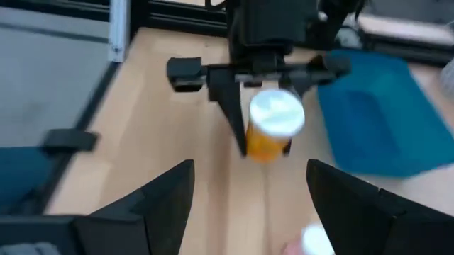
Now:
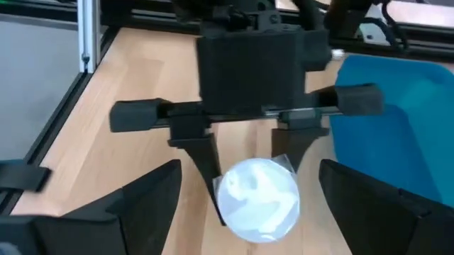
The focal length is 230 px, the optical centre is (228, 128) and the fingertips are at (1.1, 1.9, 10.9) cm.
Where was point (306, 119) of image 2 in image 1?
[300, 78]
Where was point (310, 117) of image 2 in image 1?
[303, 77]
